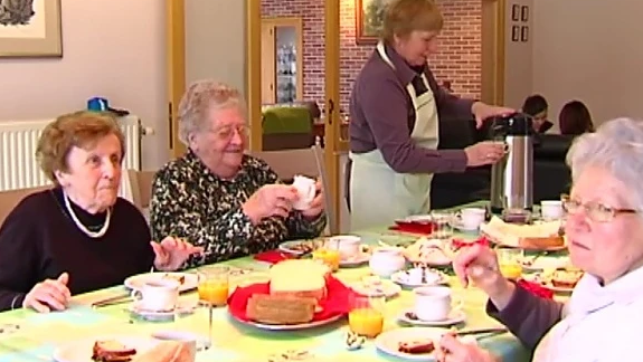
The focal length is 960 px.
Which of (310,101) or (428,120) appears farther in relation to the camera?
(310,101)

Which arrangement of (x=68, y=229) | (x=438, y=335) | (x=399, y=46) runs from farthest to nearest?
(x=399, y=46), (x=68, y=229), (x=438, y=335)

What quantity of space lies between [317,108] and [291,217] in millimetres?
7106

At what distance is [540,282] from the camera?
2338 mm

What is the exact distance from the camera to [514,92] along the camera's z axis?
8.72 meters

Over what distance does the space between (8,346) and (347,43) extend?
8736 mm

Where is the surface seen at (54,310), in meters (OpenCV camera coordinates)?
(-0.58, 0.28, 2.09)

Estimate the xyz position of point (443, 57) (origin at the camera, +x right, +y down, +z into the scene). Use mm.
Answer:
(1148, -1164, 9032)

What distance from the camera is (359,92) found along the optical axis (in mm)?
3592

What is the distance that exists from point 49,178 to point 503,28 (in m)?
6.40

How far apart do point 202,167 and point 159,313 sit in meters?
0.88

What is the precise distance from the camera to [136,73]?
4792mm

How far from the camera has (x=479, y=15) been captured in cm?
882

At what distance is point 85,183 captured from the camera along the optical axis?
2404 millimetres

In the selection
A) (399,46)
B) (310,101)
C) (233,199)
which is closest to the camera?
(233,199)

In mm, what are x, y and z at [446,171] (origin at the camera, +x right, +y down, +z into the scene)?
(457, -35, 3502)

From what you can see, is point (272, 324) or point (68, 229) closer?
point (272, 324)

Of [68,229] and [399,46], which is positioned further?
[399,46]

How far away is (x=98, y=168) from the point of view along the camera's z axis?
241 cm

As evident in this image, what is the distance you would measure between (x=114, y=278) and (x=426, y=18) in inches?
65.1

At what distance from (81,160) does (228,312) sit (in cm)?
62

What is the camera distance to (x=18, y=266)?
2320mm

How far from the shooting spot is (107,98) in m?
4.67
